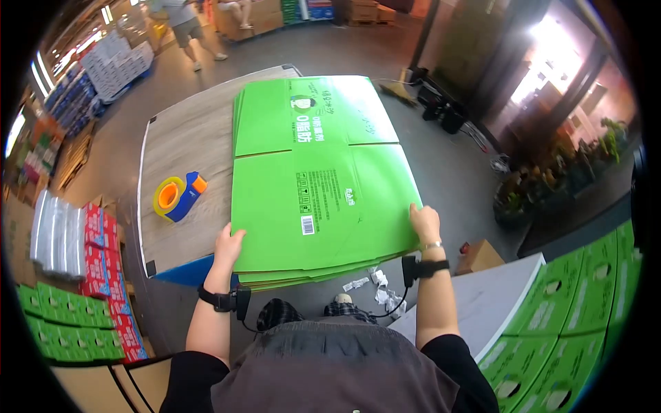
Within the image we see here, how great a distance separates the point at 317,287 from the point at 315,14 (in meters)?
4.441

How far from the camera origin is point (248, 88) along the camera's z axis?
66.6cm

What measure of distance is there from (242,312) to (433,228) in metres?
0.431

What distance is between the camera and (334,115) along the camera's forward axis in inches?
24.45

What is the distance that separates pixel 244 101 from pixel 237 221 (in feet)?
1.401

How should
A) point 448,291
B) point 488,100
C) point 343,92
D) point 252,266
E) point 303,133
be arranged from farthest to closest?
point 488,100 → point 343,92 → point 303,133 → point 252,266 → point 448,291

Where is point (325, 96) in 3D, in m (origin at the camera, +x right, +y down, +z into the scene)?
(-0.005, -0.349, 0.661)

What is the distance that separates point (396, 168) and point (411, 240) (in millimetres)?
198

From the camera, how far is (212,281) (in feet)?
1.047

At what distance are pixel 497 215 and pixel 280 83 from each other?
210.6cm

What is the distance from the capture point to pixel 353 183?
0.520 m

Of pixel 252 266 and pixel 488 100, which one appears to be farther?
pixel 488 100

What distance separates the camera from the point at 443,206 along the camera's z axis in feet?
5.321

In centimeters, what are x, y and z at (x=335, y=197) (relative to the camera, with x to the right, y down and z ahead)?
(2.0, -0.3, 50.4)

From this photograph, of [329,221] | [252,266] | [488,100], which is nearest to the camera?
[252,266]

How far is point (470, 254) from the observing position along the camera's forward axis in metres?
1.249

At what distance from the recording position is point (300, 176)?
1.707ft

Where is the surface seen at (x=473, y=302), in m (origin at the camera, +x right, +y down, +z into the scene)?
(0.603, 0.427, 0.634)

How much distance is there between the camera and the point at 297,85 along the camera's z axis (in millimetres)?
685

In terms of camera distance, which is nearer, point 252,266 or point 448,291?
point 448,291

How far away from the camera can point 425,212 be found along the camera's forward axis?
438 mm

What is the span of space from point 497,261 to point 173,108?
2147mm

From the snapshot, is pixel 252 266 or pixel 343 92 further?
pixel 343 92
